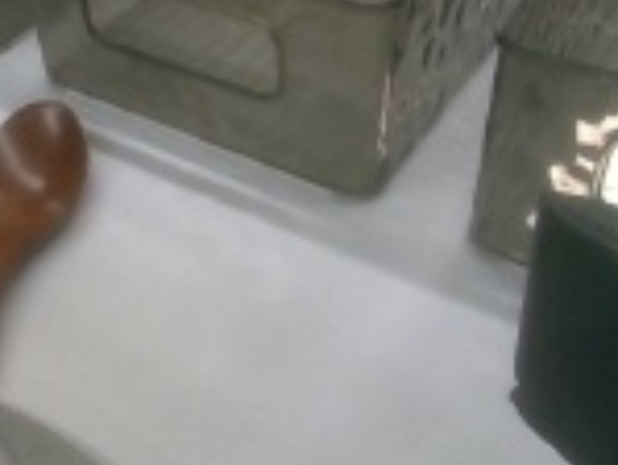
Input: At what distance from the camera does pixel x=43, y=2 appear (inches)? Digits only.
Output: 12.9
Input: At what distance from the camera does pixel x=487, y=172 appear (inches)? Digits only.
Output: 11.0
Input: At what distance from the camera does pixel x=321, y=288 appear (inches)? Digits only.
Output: 11.3
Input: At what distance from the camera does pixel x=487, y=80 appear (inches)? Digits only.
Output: 14.4
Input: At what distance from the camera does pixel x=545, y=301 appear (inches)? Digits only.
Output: 3.9
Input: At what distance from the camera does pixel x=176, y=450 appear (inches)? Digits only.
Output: 9.6
